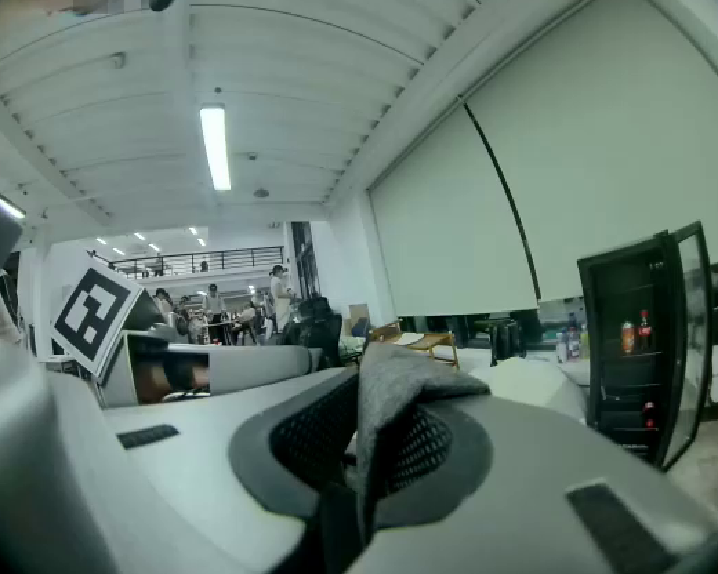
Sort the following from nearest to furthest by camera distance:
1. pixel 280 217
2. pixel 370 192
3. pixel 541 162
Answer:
pixel 541 162 < pixel 370 192 < pixel 280 217

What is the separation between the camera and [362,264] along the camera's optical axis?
2.80 m

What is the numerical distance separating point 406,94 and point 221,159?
1.80m

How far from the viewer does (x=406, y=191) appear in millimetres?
2093

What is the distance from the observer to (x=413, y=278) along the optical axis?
89.37 inches

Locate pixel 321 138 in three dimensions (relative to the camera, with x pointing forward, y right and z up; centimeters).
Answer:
(194.8, -43.3, 162.3)

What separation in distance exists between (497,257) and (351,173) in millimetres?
2080

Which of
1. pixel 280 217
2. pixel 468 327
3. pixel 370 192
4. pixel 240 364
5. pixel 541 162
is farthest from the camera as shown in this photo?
pixel 280 217

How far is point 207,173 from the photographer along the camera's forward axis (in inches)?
77.85

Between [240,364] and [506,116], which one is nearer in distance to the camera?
[240,364]

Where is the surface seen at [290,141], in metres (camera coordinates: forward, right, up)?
(1.882, -0.755, 1.554)

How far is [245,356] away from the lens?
0.12m

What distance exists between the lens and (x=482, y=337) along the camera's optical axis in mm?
1880

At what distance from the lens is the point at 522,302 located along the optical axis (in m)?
1.27

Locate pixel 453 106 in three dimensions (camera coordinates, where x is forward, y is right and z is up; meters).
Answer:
(1.312, 0.814, 1.533)

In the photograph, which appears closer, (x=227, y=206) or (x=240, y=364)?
(x=240, y=364)

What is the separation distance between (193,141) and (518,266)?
306.8cm

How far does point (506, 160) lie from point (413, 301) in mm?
1649

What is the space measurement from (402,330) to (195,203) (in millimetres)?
3478

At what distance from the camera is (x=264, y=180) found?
246.1 centimetres

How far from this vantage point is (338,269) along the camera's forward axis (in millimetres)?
3537

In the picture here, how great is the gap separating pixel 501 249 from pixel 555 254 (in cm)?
39.0

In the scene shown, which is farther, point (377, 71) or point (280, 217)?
point (280, 217)
